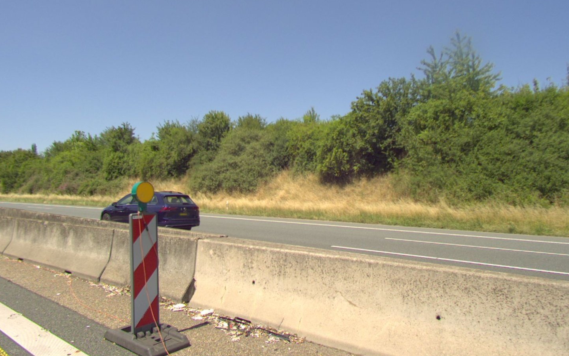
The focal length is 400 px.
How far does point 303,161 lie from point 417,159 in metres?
10.4

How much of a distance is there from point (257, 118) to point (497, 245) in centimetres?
3226

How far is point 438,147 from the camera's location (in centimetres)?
2459

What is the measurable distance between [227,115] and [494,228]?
3134 centimetres

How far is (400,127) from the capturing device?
2893 centimetres

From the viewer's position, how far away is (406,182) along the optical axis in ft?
82.9

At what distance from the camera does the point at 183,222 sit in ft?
38.1

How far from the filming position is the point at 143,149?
170 feet

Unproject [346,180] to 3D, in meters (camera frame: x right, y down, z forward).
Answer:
(4.69, 0.20, 30.36)

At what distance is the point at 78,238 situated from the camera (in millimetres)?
6736

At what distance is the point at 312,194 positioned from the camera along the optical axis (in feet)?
100

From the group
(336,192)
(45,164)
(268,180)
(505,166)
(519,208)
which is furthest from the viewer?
(45,164)

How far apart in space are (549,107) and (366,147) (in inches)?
442

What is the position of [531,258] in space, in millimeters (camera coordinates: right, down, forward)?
(6003, 1902, 9807)

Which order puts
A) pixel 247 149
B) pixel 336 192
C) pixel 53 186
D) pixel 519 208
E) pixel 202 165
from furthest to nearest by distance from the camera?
pixel 53 186
pixel 202 165
pixel 247 149
pixel 336 192
pixel 519 208

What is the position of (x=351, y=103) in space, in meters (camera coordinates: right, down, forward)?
(5.33, -5.77, 31.60)

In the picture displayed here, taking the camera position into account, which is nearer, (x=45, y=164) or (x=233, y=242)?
(x=233, y=242)

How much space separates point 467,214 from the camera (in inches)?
774

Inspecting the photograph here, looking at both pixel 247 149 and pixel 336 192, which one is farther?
pixel 247 149

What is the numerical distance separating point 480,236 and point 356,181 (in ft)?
46.4

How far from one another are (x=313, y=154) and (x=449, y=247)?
2281 centimetres

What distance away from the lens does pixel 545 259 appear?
31.2 ft

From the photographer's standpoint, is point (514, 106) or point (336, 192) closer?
point (514, 106)
